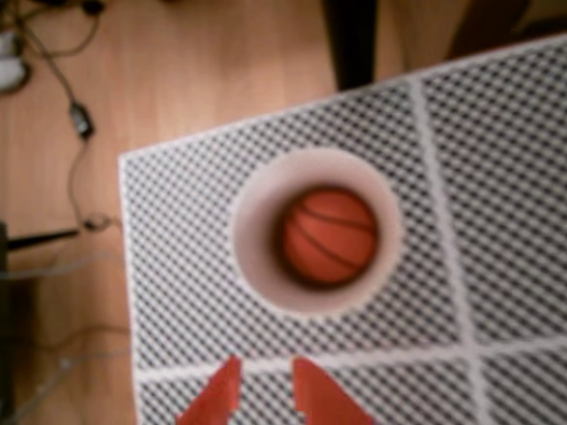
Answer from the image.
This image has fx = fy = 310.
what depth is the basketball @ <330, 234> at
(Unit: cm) 19.3 centimetres
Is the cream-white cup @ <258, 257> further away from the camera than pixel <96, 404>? nope
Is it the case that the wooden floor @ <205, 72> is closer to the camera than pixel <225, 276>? nope
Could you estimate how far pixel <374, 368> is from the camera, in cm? 24.0 centimetres
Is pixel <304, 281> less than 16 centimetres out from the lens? nope
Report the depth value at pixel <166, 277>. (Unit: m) 0.294 metres
